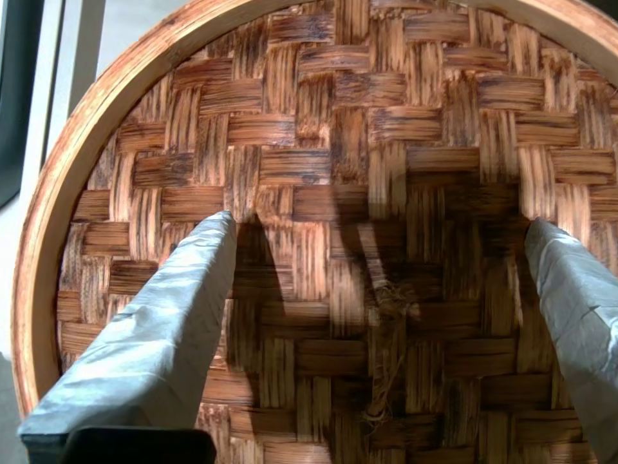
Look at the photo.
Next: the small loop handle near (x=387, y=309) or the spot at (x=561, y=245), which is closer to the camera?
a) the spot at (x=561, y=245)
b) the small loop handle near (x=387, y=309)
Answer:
a
